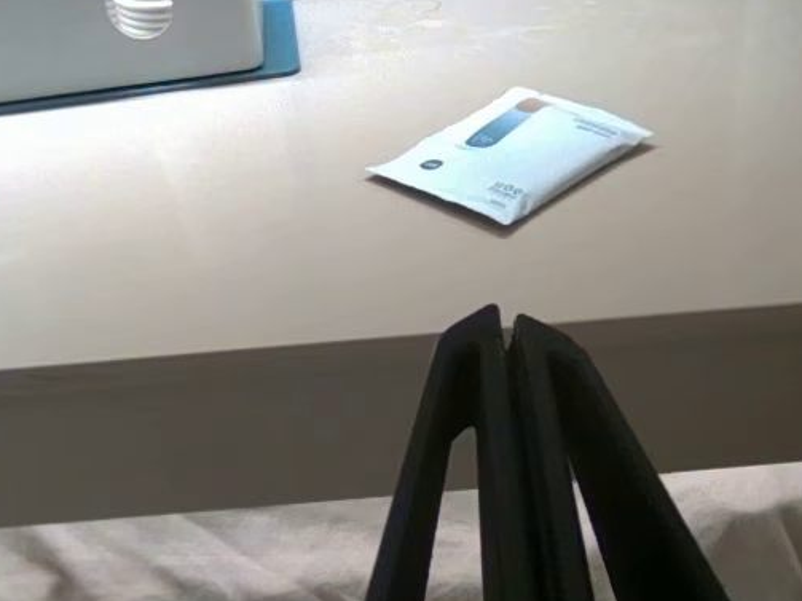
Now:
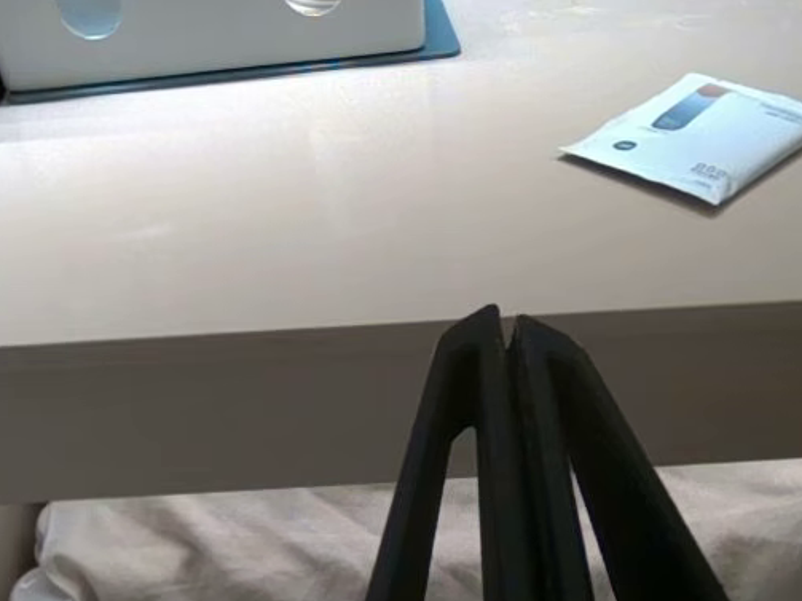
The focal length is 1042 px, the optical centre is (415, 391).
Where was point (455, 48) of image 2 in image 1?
[295, 66]
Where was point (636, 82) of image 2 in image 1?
[470, 97]
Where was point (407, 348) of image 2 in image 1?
[177, 380]
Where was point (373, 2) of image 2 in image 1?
[205, 23]
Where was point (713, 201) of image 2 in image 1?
[505, 221]
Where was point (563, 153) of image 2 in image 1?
[371, 174]
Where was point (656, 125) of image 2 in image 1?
[469, 142]
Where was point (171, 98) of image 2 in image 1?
[2, 125]
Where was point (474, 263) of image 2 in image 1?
[254, 291]
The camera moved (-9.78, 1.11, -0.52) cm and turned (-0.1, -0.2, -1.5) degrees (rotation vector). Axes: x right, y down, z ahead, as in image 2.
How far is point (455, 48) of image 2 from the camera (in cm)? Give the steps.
Match in image 1: (295, 66)
Lens distortion: small
Without the rotation = (295, 66) rotated by (0.1, 0.2, 1.5) degrees = (307, 61)
Parallax in x = 307 − 455 = -148 px
Pixels from centre = 307 − 415 = -108 px
Depth = (focal length × move right − pixels from centre × move ahead) / parallax = (1042 × (-9.78) − (-108) × (-0.52)) / (-148) = (-10190.76 − 56.16) / (-148) = -10246.92 / (-148) = 69.2 cm
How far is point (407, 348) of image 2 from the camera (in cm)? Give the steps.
Match in image 1: (177, 380)
Lens distortion: small
Without the rotation = (177, 380) rotated by (0.1, 0.2, 1.5) degrees = (181, 372)
Parallax in x = 181 − 407 = -226 px
Pixels from centre = 181 − 415 = -234 px
Depth = (focal length × move right − pixels from centre × move ahead) / parallax = (1042 × (-9.78) − (-234) × (-0.52)) / (-226) = (-10190.76 − 121.68) / (-226) = -10312.44 / (-226) = 45.6 cm
